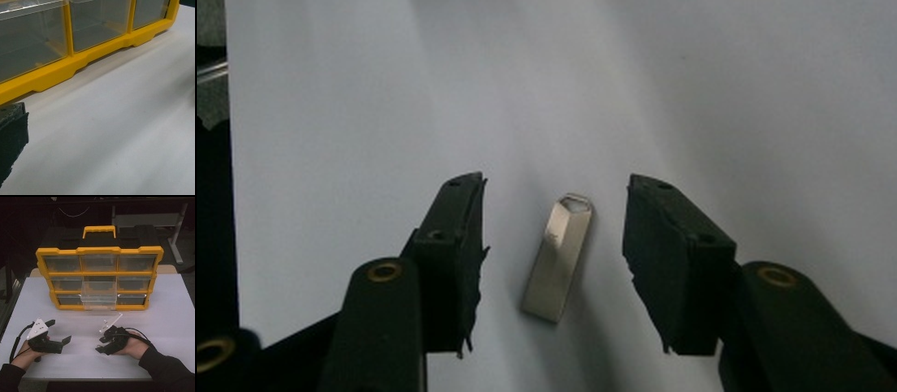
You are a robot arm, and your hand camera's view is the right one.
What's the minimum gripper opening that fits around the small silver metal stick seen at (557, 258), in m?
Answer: 0.012 m
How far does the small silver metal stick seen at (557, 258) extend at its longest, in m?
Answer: 0.039 m
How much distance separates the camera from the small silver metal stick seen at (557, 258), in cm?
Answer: 12.3 cm
